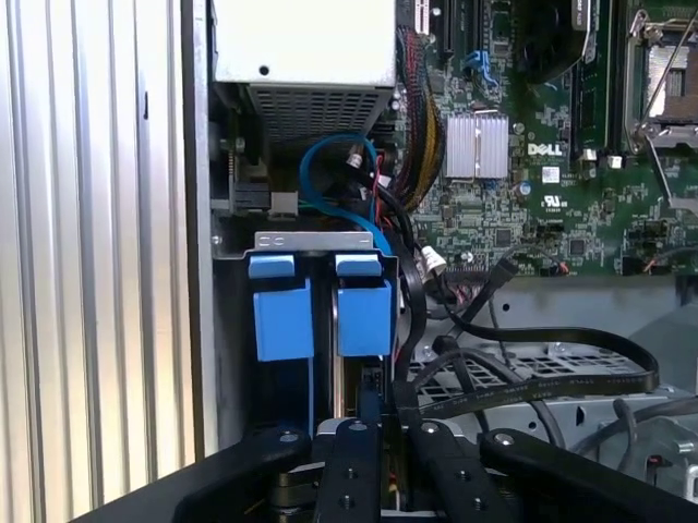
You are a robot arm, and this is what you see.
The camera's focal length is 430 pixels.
the surface at (x=516, y=485)/the surface at (x=63, y=70) closer to camera:
The surface at (x=516, y=485).
the surface at (x=642, y=339)/the surface at (x=245, y=96) closer to camera:
The surface at (x=245, y=96).
the surface at (x=664, y=386)/the surface at (x=305, y=218) closer to camera:
The surface at (x=305, y=218).
Euclidean the surface at (x=516, y=485)–the surface at (x=664, y=386):
22cm.
depth to the surface at (x=454, y=89):
30cm.
